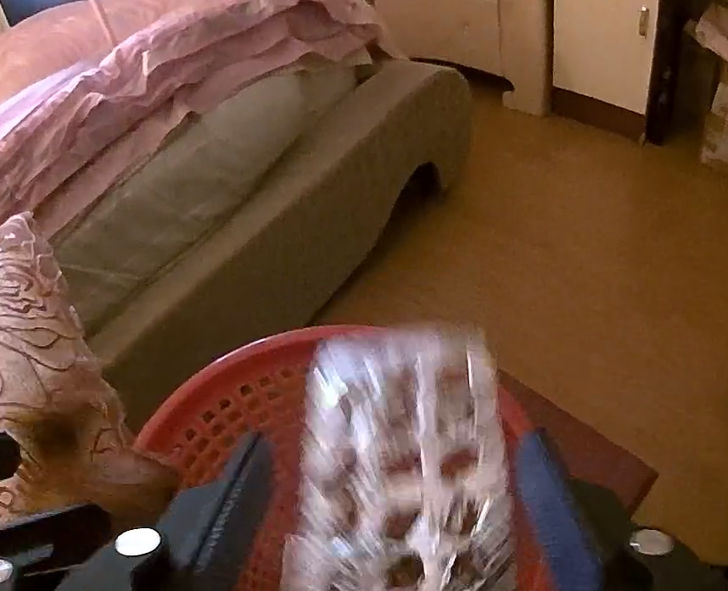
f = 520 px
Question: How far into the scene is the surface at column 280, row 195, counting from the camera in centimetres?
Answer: About 85.1 cm.

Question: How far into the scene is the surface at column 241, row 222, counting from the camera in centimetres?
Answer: About 82.5 cm.

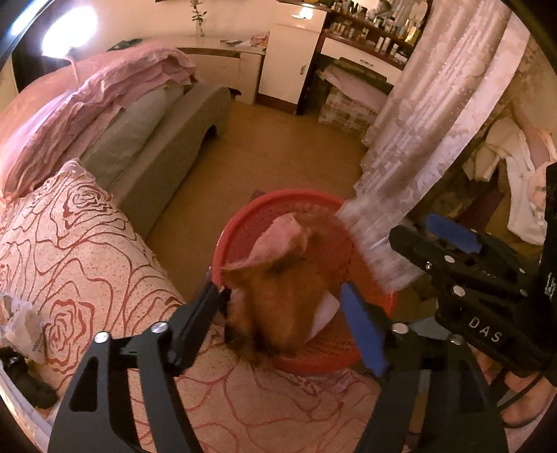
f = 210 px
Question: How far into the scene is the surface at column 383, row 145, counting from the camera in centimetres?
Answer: About 81.2 cm.

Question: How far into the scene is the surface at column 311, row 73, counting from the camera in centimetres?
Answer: About 107.5 cm.

